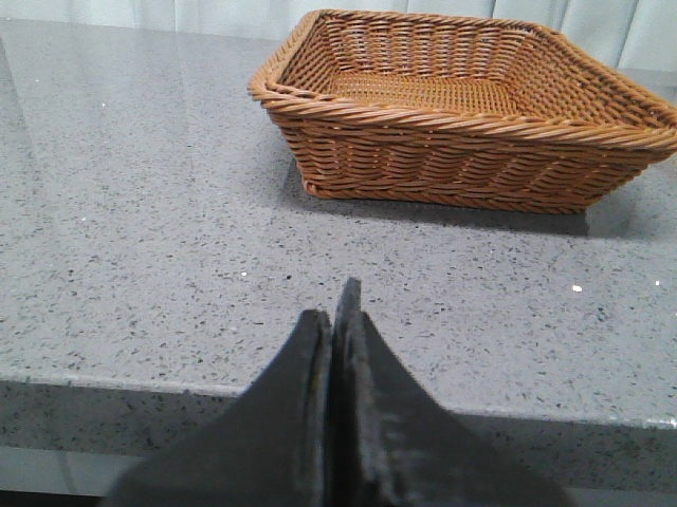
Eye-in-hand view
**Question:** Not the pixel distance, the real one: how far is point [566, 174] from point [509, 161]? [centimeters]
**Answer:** about 3.4 cm

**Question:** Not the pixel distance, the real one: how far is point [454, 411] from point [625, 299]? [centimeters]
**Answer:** about 11.9 cm

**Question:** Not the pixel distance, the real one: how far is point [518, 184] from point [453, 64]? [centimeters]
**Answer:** about 29.8 cm

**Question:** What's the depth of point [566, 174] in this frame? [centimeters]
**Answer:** about 28.1 cm

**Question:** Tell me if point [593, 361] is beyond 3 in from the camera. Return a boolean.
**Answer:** true

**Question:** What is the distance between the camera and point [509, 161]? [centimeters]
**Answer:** about 27.4 cm

